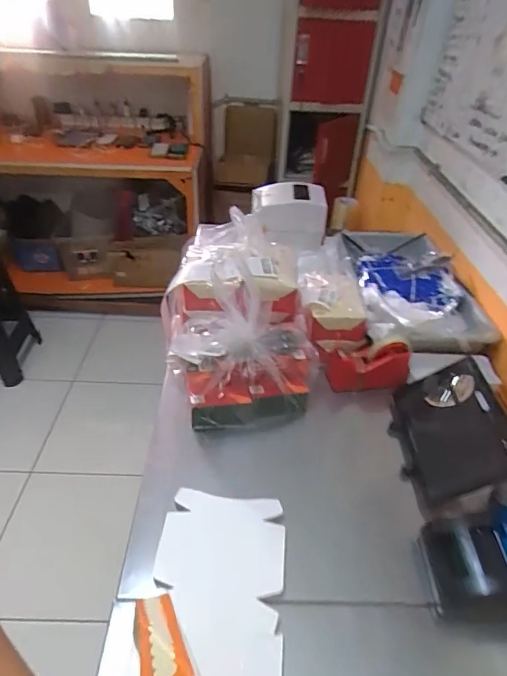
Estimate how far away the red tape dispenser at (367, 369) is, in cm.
91.9
